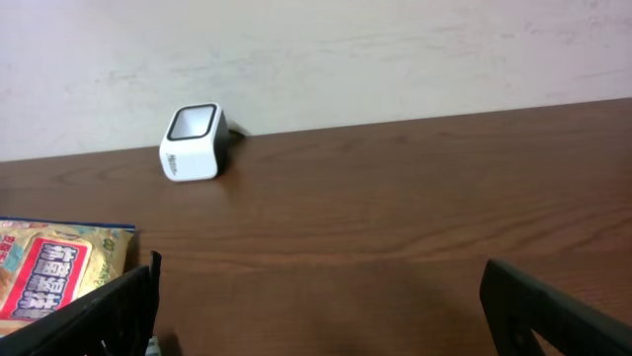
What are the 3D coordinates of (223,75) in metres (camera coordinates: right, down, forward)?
(-0.157, -0.177, 0.563)

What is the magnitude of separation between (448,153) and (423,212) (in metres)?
0.140

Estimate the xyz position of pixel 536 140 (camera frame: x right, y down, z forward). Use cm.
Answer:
(32.2, -5.1, 45.7)

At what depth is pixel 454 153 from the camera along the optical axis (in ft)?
1.498

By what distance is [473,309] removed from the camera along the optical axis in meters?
0.253

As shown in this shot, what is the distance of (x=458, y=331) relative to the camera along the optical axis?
240 millimetres

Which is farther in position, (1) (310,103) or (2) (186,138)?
(1) (310,103)

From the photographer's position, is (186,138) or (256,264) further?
(186,138)

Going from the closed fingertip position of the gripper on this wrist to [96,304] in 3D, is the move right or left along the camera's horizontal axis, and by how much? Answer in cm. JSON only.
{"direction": "left", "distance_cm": 5.0}

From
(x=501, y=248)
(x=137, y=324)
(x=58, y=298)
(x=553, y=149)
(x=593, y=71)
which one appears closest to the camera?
(x=137, y=324)

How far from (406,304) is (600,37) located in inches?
21.20

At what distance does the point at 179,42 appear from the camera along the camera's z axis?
0.538m

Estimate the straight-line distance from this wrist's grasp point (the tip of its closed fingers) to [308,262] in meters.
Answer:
0.233

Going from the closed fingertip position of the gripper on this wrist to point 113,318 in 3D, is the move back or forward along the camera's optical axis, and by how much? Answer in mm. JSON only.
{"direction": "back", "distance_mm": 20}

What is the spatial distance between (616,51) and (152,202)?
749 millimetres

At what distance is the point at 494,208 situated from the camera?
13.78 inches

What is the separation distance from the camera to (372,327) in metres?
0.253

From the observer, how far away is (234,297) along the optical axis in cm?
29.8

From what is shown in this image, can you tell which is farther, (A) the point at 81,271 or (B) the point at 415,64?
(B) the point at 415,64

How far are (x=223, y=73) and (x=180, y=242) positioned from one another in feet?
1.042

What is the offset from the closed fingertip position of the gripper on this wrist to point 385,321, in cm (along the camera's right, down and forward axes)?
(5.8, 8.1, 16.1)

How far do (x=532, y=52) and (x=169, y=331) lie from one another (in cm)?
62.8

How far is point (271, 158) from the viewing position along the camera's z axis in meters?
0.525

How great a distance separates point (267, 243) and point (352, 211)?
0.347ft

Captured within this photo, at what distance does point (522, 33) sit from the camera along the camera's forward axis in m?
0.496

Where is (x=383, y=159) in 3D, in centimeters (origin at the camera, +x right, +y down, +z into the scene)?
(10.3, -2.5, 47.1)

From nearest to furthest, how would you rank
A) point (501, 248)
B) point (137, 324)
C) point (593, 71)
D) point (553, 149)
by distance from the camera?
point (137, 324), point (501, 248), point (553, 149), point (593, 71)
